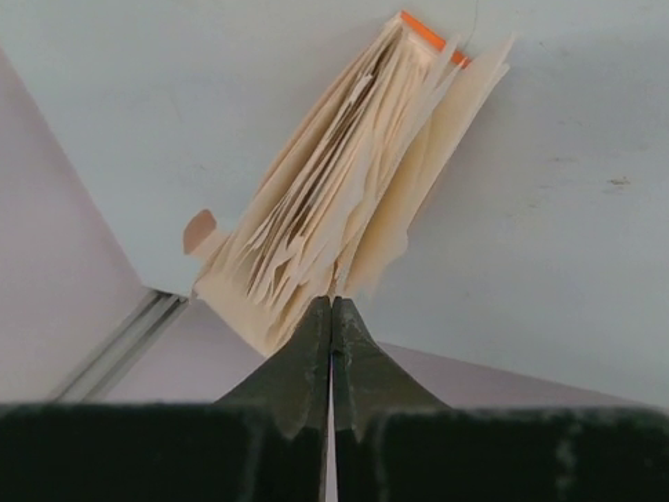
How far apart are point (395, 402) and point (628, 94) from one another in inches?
8.62

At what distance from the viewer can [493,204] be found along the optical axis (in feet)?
1.01

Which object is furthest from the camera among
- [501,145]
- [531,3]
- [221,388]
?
[221,388]

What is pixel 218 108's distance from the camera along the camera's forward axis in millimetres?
366

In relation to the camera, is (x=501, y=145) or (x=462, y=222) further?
(x=462, y=222)

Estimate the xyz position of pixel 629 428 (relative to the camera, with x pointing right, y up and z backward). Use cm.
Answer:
(1.8, -1.1, -3.3)

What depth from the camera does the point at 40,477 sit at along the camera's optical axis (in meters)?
0.03

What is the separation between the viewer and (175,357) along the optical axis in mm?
569

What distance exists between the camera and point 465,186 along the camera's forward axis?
1.018 ft

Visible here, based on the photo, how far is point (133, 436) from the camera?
0.109ft

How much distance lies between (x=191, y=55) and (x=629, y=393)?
364 millimetres

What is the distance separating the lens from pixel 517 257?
325mm

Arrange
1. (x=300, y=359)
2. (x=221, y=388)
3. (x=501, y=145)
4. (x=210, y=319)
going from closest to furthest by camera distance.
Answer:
1. (x=300, y=359)
2. (x=501, y=145)
3. (x=221, y=388)
4. (x=210, y=319)

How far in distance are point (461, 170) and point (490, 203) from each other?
26mm

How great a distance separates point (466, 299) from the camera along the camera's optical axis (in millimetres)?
370

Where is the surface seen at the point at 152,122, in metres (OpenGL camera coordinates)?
(-0.139, 0.098, -0.410)

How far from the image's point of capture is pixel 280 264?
0.26m

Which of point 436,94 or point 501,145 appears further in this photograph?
point 501,145

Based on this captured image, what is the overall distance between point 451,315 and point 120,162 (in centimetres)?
30.5

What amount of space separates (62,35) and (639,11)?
14.86 inches

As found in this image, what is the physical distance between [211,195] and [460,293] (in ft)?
0.68

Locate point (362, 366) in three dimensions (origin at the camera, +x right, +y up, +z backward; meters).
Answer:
(0.005, -0.020, -0.095)
